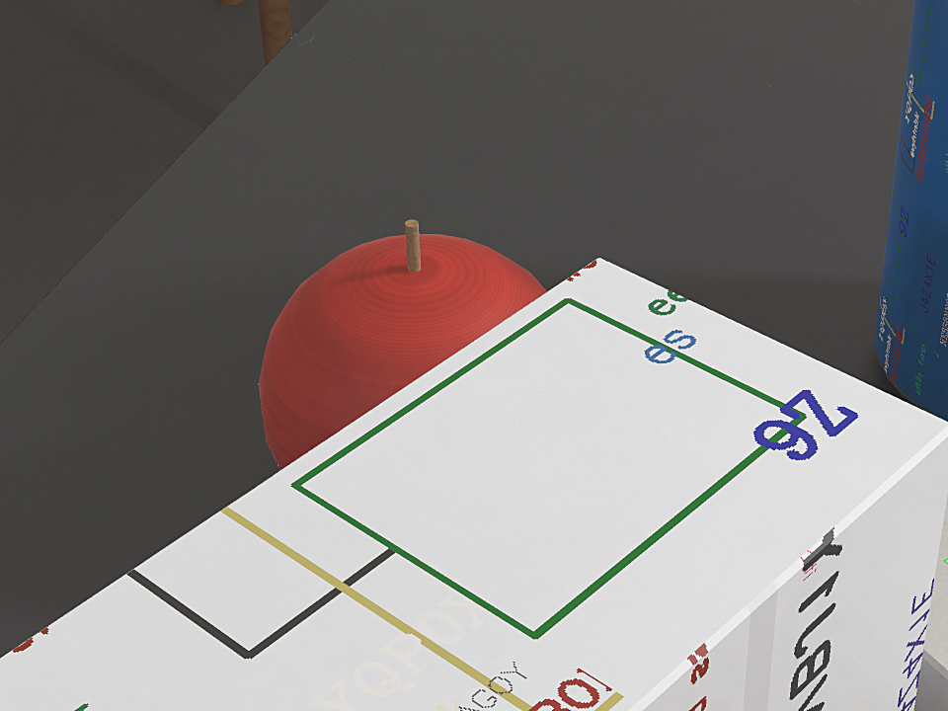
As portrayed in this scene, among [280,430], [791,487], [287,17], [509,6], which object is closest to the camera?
[791,487]

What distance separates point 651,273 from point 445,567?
230mm

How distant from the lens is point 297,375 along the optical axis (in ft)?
1.169

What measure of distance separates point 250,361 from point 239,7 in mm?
1739

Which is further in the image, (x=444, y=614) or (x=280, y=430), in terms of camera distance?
(x=280, y=430)

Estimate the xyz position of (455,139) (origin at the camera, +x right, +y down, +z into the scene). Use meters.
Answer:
(-0.005, -0.057, 0.511)

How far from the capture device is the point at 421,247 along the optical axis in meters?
0.368

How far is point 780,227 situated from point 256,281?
0.129 metres

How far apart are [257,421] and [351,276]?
0.224 feet

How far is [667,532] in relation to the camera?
242 millimetres

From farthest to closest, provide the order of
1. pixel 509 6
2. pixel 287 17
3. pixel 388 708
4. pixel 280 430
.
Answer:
pixel 287 17
pixel 509 6
pixel 280 430
pixel 388 708

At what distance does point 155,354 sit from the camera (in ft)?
1.442

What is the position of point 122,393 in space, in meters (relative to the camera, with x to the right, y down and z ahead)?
(-0.078, 0.008, 0.428)

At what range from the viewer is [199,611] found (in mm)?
233

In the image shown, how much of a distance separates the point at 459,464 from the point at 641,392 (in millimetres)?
29

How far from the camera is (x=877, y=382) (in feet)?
1.388

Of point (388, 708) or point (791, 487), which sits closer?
point (388, 708)

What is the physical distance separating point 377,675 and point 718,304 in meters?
0.239

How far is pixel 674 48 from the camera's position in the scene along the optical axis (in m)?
0.548

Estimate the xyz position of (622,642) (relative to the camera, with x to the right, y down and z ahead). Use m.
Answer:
(0.018, 0.034, 0.227)

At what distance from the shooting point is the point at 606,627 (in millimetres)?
229

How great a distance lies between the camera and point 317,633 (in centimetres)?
23.0
